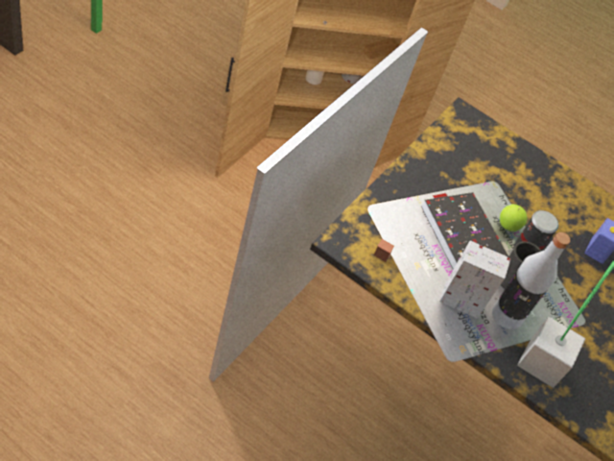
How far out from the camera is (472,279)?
1884 millimetres

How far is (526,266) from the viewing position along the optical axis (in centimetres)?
184.1

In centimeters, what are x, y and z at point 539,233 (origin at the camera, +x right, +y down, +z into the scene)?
(55.0, 0.8, 202.6)

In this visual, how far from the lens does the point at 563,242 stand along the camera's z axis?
1756mm

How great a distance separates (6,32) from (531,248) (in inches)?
91.54

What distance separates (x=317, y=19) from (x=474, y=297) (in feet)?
4.772

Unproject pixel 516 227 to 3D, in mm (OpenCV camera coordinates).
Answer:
(518, -8, 2120)

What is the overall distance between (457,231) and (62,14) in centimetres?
227.8

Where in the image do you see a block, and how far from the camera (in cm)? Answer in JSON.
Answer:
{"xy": [384, 250], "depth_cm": 199.2}

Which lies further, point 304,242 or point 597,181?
point 597,181

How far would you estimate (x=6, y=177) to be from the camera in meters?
3.063

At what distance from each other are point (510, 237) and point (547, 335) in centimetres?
35.5

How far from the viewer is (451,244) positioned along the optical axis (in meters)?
2.057

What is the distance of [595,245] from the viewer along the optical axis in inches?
83.72

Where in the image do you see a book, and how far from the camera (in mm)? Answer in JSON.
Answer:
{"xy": [460, 225], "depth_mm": 2101}

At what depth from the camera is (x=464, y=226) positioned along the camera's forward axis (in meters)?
2.101

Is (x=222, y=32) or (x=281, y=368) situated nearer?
(x=281, y=368)

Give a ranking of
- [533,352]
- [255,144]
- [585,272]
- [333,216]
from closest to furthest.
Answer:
[533,352]
[585,272]
[333,216]
[255,144]

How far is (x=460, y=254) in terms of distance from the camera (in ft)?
6.709
